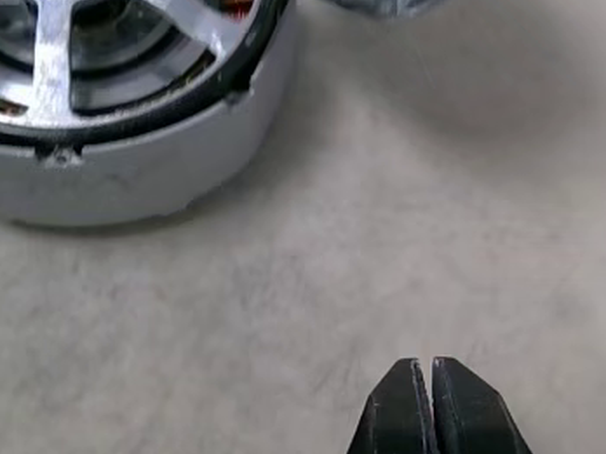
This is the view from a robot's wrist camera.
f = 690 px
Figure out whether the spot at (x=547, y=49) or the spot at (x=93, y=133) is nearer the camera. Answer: the spot at (x=93, y=133)
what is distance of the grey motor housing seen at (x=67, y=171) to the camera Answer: about 0.131 m
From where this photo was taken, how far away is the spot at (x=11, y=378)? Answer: about 0.133 m
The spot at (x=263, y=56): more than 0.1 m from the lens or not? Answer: yes
